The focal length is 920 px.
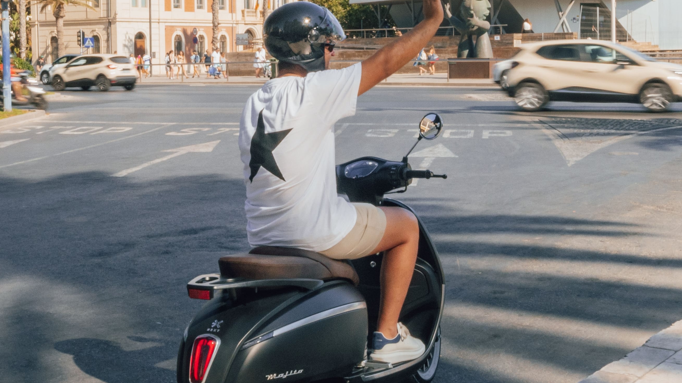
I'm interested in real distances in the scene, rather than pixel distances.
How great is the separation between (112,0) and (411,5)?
24.7 metres

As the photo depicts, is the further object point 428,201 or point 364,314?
point 428,201

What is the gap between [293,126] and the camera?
3.25 m

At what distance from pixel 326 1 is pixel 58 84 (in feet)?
147

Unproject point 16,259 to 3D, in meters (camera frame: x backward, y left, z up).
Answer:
(-7.01, 2.53, -0.53)

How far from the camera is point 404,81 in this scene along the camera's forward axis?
37940 mm

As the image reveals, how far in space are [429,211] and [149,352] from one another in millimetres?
4513

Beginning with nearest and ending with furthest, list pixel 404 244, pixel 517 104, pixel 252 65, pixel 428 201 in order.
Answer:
pixel 404 244 < pixel 428 201 < pixel 517 104 < pixel 252 65

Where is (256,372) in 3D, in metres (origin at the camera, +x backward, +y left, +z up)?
(-3.08, 0.29, -0.62)

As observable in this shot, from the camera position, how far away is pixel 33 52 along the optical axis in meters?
71.2

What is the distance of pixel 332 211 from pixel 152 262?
371 centimetres

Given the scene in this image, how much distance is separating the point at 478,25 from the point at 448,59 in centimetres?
480

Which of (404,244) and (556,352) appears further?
(556,352)

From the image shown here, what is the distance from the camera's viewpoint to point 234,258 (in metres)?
3.18

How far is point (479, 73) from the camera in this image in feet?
125

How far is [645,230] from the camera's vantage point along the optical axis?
798cm

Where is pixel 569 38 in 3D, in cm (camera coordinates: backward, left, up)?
(-5290, -1299, 873)

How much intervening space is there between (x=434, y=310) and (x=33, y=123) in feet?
56.9

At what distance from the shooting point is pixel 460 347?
16.4ft

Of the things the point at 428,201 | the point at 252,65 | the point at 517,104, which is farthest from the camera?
the point at 252,65

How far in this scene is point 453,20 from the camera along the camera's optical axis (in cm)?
3104

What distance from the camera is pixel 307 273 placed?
10.8 ft

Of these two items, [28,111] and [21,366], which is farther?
[28,111]
